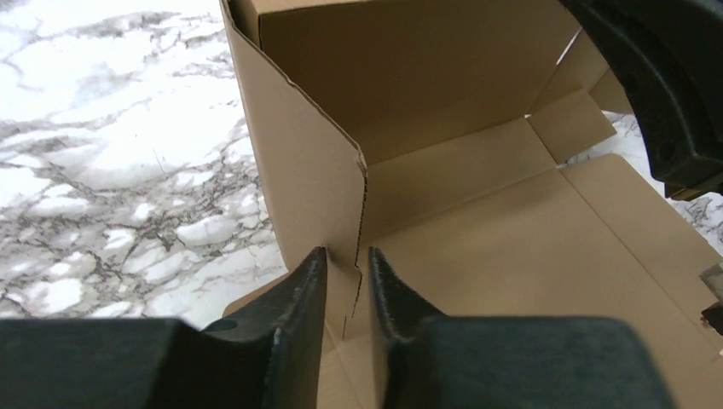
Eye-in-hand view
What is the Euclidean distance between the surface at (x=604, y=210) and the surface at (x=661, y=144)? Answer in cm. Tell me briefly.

About 20.8 centimetres.

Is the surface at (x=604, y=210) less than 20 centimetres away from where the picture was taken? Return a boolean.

false

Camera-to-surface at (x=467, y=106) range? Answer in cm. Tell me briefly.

About 29.3 centimetres from the camera.

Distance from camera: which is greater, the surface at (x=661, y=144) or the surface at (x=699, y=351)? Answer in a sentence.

The surface at (x=699, y=351) is more distant.

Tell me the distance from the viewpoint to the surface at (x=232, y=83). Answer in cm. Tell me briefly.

34.2 centimetres, roughly.

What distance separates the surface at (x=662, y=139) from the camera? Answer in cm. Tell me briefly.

Roughly 13.8 centimetres from the viewpoint.

